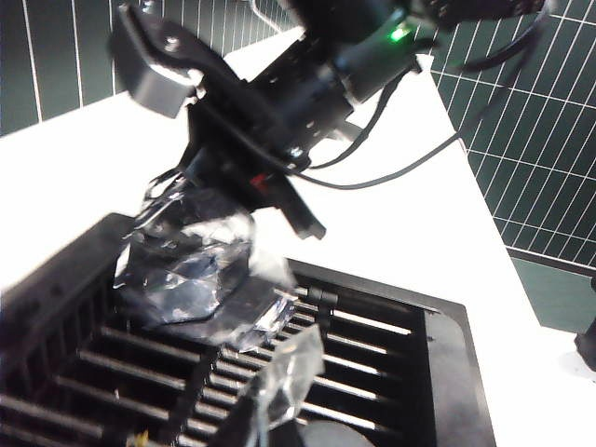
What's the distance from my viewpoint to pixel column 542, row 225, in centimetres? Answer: Roughly 207.4 centimetres from the viewpoint.
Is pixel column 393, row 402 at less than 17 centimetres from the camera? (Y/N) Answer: N
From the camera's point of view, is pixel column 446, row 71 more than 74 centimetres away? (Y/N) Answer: Y
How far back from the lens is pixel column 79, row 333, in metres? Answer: Roughly 0.378 metres.
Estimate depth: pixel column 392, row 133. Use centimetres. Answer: Its depth is about 94.8 centimetres.
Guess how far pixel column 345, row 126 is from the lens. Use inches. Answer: 10.8 inches.
